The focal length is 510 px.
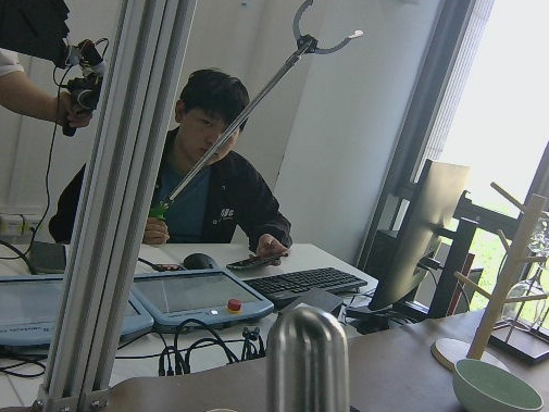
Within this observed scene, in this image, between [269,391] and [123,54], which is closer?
[269,391]

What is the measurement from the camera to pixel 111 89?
0.45 m

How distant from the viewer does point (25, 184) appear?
230.5cm

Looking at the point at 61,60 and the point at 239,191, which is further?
the point at 239,191

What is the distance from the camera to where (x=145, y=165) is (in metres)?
0.49

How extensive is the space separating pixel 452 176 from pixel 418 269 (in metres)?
0.23

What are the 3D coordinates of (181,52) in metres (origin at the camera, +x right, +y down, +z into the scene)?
(-0.086, -0.141, 0.470)

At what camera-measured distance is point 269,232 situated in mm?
1594

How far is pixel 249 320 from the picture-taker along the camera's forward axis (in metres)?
1.09

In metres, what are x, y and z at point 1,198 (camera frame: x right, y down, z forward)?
(-1.218, -0.034, 2.253)

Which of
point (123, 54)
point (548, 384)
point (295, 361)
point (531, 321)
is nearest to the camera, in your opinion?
point (295, 361)

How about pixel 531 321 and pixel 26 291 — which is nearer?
pixel 26 291

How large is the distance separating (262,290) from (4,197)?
1.58 m

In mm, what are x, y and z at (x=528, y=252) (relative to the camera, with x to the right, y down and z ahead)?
(461, 85, 915)

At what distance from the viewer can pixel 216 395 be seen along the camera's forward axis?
635mm

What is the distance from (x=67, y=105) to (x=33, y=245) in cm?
36.7

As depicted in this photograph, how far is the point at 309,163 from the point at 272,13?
2.416ft

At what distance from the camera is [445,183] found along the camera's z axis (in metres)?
1.09

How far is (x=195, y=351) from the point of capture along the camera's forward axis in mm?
910

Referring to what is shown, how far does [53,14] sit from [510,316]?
1.14 metres

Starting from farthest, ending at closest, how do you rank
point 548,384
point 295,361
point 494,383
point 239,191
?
1. point 239,191
2. point 548,384
3. point 494,383
4. point 295,361

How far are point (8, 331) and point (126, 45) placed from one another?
21.64 inches

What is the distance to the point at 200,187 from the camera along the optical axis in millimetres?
1561
